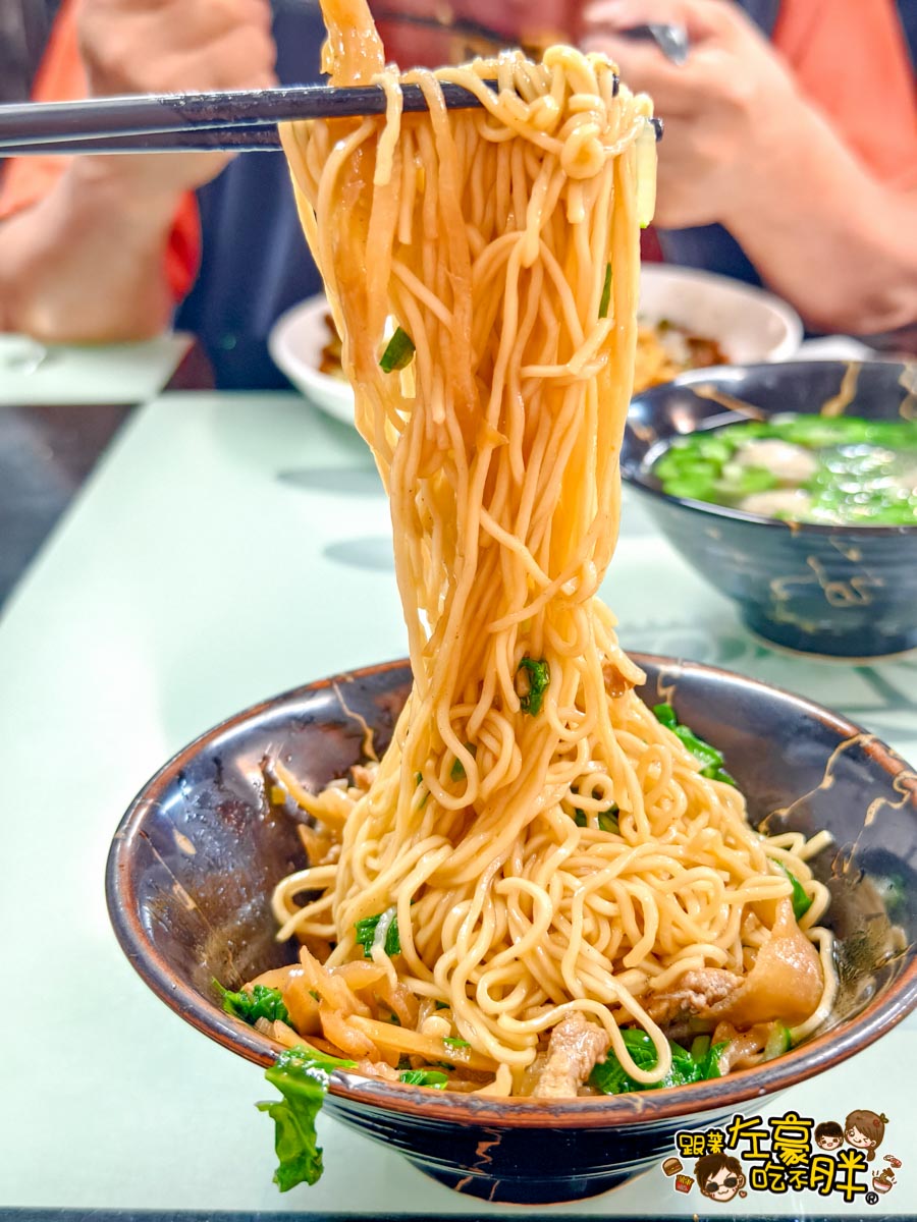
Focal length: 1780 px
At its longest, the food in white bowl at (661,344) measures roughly 9 inches.
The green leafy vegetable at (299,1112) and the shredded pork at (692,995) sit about 3 inches from each other.
